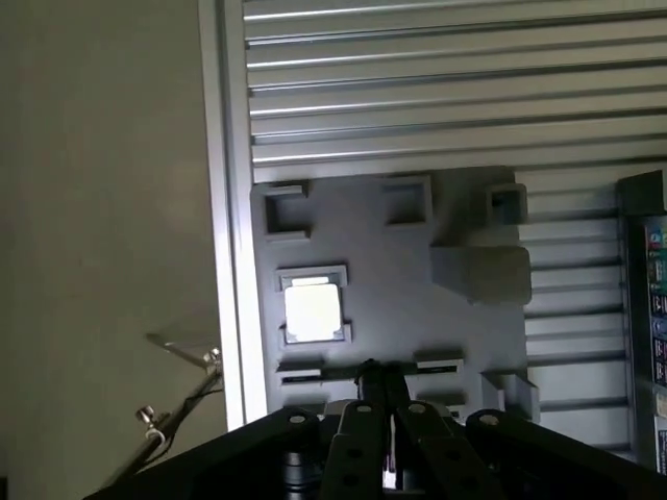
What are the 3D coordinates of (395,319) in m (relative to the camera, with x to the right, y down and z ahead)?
(0.050, 0.052, 0.327)

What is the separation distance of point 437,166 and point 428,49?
9.4cm

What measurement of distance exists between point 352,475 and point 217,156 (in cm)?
29.9

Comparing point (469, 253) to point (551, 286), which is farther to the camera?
point (551, 286)

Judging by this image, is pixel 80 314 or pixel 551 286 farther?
pixel 80 314

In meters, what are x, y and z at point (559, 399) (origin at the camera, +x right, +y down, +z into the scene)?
(0.186, 0.119, 0.334)

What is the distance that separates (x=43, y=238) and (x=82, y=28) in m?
0.585

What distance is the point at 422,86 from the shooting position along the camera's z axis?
329 mm

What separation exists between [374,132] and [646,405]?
30.1cm

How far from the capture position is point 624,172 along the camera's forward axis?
328 millimetres

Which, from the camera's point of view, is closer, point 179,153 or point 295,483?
point 295,483

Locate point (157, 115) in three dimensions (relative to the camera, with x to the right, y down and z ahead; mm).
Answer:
(-477, -380, 1110)

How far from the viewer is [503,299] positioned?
0.632 feet

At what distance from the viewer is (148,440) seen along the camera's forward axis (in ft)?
1.607

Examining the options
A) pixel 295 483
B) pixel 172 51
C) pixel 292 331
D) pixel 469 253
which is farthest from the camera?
pixel 172 51

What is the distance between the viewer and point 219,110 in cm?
33.0

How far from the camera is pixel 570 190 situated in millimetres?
330

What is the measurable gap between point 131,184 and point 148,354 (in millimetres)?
465

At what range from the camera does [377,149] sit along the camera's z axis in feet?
1.083

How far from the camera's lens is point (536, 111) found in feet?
1.078

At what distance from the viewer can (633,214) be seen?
30.6 centimetres

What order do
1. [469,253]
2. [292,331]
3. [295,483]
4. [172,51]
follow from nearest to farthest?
[295,483]
[469,253]
[292,331]
[172,51]

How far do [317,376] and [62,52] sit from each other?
1.268 meters
